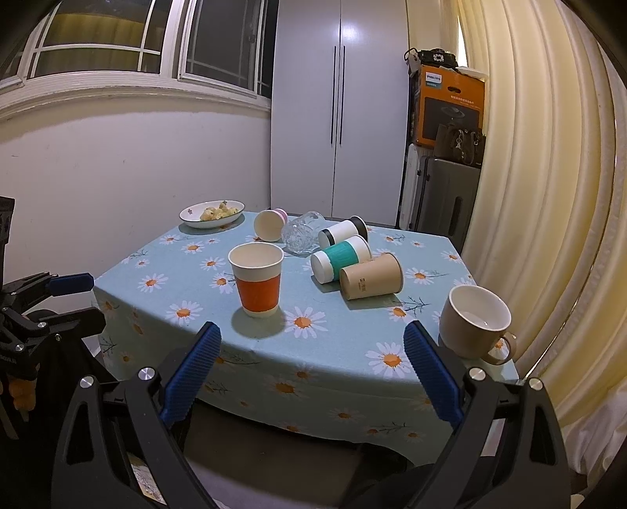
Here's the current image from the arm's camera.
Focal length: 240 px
From the viewpoint of this photo, the spot at pixel (356, 181) is 5.5 ft away.
From the viewpoint of this photo, the spot at pixel (379, 131) is 4.8 ft away.
From the viewpoint of this photo, the spot at pixel (353, 399) is 0.9 ft away.
From the viewpoint of this photo, the spot at pixel (216, 172) is 3.9 ft away.
From the viewpoint of this photo, the spot at pixel (261, 55) is 4.1 ft away.
From the viewpoint of this photo, the spot at pixel (140, 197) is 2.4 ft away.
The spot at pixel (319, 199) appears at a camera distance of 5.9 ft.
Between the spot at pixel (379, 131) and the spot at pixel (140, 197), the distance is 5.0 ft.
